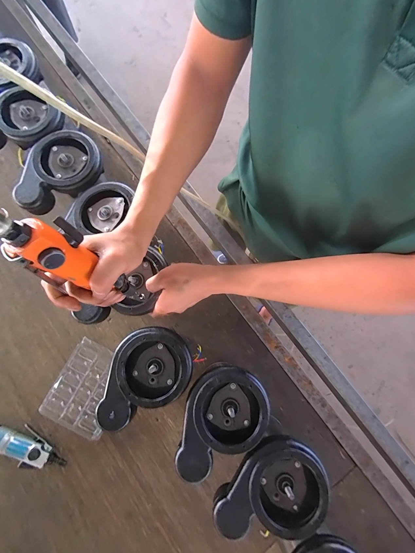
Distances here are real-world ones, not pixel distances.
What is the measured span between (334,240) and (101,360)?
0.515m

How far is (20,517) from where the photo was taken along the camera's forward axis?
46.5cm

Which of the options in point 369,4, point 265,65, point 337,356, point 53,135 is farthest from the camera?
point 337,356

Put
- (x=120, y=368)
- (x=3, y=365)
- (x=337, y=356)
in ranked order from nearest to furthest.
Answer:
(x=120, y=368) → (x=3, y=365) → (x=337, y=356)

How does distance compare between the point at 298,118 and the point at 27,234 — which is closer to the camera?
the point at 27,234

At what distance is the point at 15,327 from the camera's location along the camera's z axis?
1.749 ft

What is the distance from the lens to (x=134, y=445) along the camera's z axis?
19.13 inches

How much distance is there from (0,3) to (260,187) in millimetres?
1071

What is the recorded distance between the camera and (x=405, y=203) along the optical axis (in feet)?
0.725

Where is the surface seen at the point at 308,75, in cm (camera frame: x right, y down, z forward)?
(9.3, -18.4, 21.5)

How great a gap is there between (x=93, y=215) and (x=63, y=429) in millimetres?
464

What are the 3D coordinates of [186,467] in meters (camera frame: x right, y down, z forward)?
(-0.030, 0.273, 0.335)

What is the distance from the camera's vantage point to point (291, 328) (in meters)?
0.551

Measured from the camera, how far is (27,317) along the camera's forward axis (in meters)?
0.545

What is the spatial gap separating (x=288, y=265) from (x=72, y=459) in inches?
23.23

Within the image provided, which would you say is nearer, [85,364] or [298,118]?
[298,118]

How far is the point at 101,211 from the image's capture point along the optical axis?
399 millimetres

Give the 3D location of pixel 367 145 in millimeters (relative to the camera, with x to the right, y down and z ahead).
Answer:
(146, -119, 213)

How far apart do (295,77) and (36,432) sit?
75.1cm

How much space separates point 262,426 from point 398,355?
5.147 feet

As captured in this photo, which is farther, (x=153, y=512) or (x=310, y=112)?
(x=153, y=512)

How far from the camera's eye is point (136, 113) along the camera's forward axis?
66.71 inches

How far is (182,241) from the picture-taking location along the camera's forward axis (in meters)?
0.580
